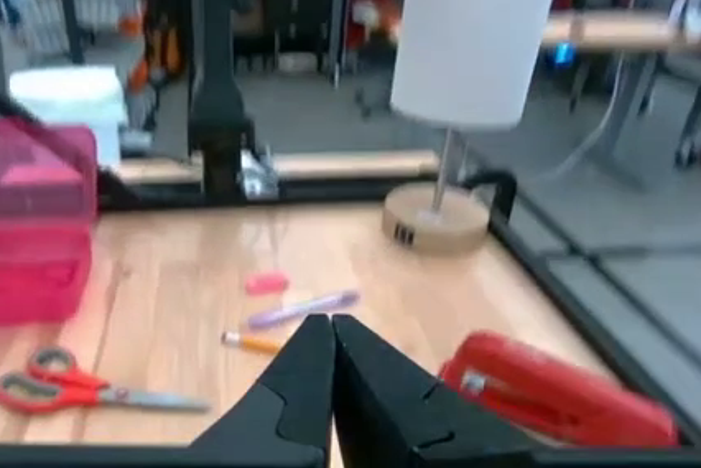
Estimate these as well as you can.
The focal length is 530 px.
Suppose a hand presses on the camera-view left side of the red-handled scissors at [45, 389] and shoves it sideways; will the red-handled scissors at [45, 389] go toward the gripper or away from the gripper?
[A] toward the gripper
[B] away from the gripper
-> [A] toward the gripper
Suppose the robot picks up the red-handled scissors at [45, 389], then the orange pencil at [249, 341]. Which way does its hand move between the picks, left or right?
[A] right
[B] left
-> [A] right
